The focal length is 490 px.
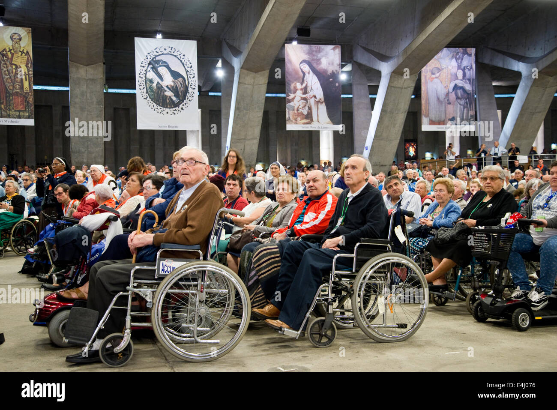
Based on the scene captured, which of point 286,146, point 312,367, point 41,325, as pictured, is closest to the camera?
point 312,367

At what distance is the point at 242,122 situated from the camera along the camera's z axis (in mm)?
15070

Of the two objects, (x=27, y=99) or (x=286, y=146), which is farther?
(x=286, y=146)

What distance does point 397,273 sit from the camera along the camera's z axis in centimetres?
357

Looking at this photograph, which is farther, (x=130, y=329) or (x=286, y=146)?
(x=286, y=146)

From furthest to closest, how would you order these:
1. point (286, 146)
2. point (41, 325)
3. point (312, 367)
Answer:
point (286, 146) → point (41, 325) → point (312, 367)

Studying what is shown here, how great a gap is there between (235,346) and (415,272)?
1304mm

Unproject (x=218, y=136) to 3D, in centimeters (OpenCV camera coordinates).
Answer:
(-309, -350, 2525)

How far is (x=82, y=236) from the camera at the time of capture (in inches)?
159

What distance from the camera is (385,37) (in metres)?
15.7

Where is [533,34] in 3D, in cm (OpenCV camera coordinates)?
(847, -567, 1633)

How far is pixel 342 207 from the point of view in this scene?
3.70 meters

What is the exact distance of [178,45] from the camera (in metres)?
12.9

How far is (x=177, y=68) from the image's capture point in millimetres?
12898

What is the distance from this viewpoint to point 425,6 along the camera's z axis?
44.3 ft

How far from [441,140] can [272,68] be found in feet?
36.4

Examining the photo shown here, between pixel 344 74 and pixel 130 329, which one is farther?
pixel 344 74

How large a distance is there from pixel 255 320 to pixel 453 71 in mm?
13512

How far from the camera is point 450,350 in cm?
306

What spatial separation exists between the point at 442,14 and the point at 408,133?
1501 cm

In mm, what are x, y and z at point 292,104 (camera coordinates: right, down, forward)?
(400, -2809, 13703)

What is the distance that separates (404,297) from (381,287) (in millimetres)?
201

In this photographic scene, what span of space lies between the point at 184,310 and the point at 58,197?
3.96 metres
